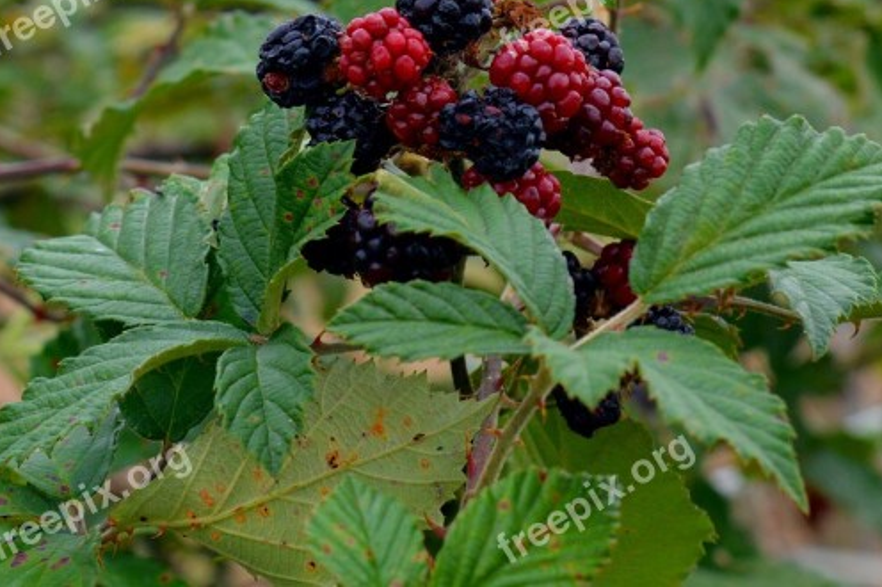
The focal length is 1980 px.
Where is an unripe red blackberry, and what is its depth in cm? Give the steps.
Location: (545, 75)
Endpoints: (509, 43), (578, 109)
Apparent size = sqrt((578 - 509)^2 + (109 - 43)^2) = 95 px
Actual size ≈ 1.8 cm
Depth = focal length * actual size / apparent size = 1980 * 1.8 / 95 = 37.5 cm
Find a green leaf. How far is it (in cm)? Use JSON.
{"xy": [763, 207], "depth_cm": 36.6}
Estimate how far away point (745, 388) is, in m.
0.337
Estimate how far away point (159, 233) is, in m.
0.385
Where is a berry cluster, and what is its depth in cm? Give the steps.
Location: (459, 109)
Endpoints: (264, 48), (665, 169)
Apparent size = sqrt((665 - 264)^2 + (169 - 48)^2) = 419 px
Actual size ≈ 8.0 cm
Depth = focal length * actual size / apparent size = 1980 * 8.0 / 419 = 37.8 cm
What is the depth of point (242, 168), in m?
0.378
